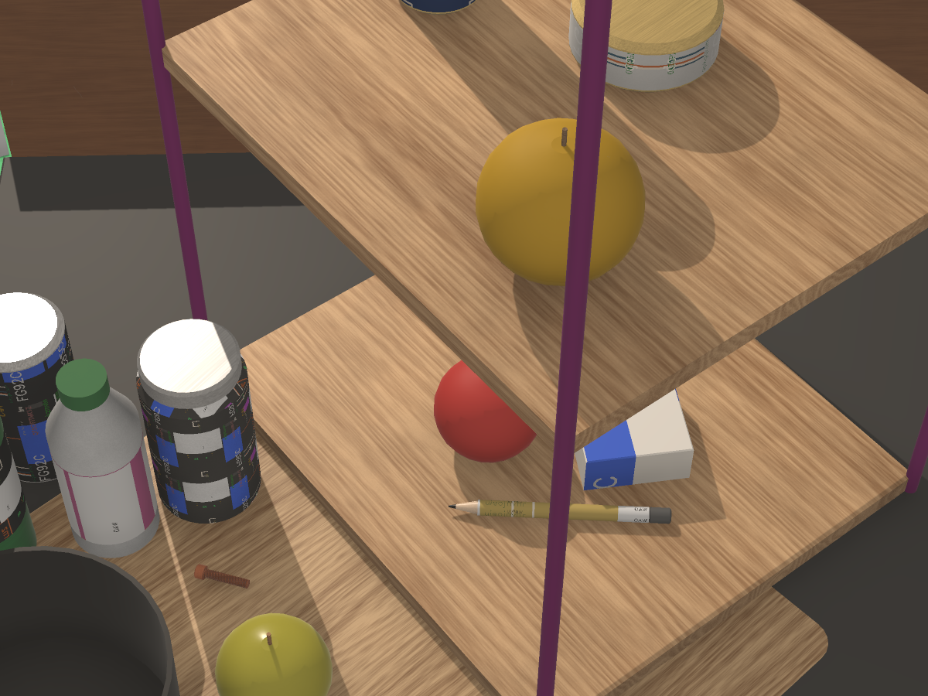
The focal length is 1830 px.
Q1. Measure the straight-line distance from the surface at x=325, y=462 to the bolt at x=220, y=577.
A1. I get 10.6cm.

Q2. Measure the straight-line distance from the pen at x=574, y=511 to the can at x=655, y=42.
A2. I get 32.6cm.

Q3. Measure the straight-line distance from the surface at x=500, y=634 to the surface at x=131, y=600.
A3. I get 22.5cm.

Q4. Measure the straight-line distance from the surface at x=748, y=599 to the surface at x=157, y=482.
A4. I get 38.5cm.

